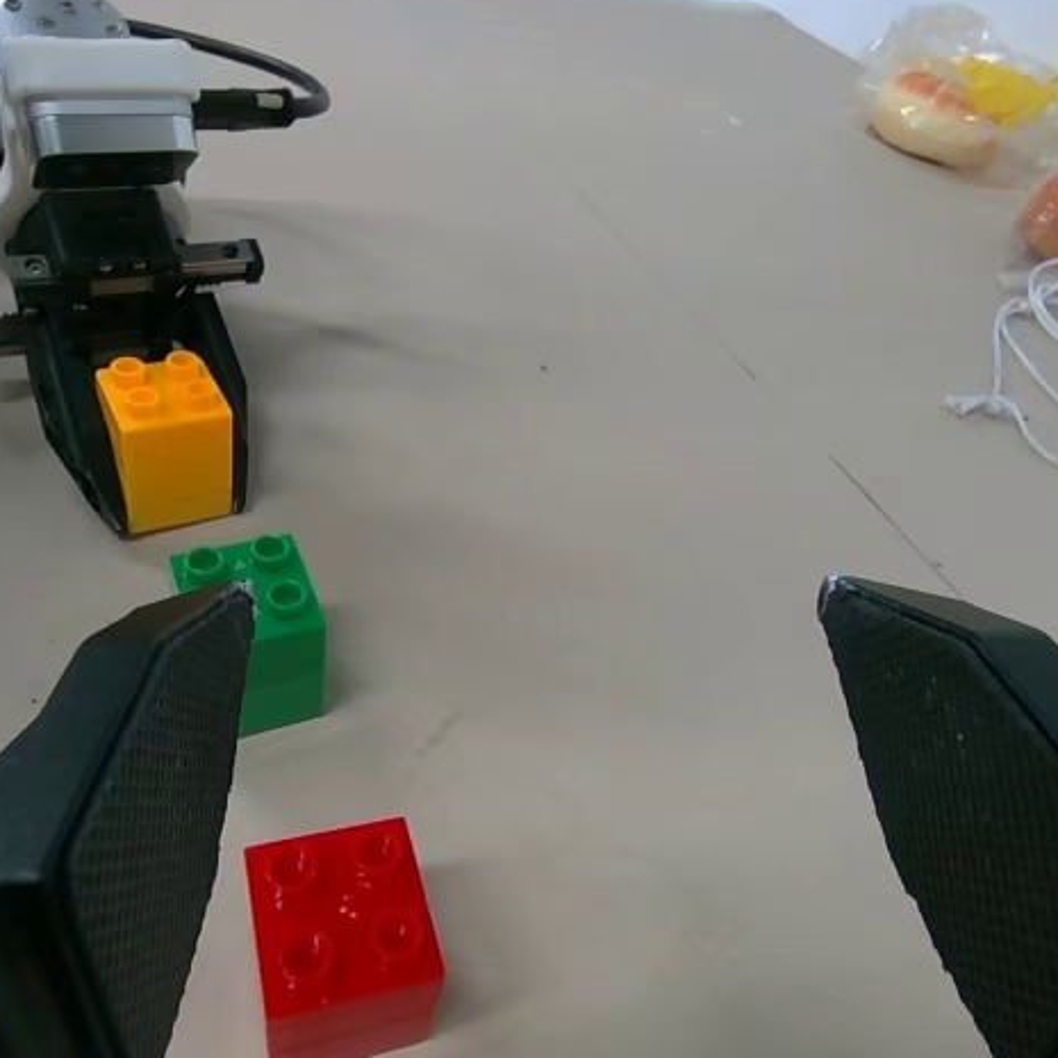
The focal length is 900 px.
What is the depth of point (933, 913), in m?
0.080
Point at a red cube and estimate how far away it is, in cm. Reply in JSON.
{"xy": [351, 956], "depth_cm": 15.8}
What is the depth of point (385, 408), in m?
0.323
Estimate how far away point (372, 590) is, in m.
0.263
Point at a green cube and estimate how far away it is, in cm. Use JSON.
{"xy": [285, 695], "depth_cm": 21.9}
